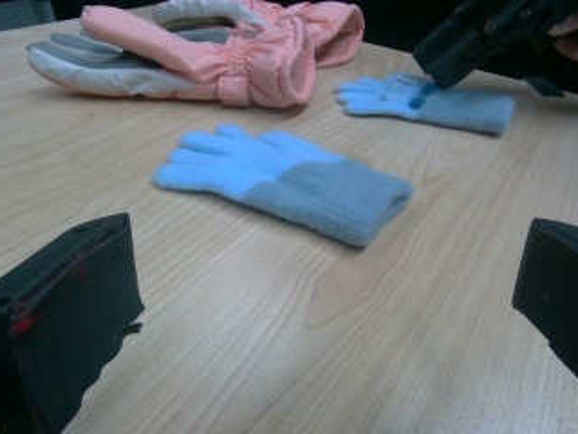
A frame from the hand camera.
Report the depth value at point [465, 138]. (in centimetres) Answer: 28.4 cm
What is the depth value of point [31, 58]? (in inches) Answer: 10.9 in
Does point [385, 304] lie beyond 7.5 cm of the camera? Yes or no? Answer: Yes
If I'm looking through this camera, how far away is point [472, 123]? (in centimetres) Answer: 28.9 cm
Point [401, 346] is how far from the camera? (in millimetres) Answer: 147 mm
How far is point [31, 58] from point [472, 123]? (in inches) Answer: 12.7 in
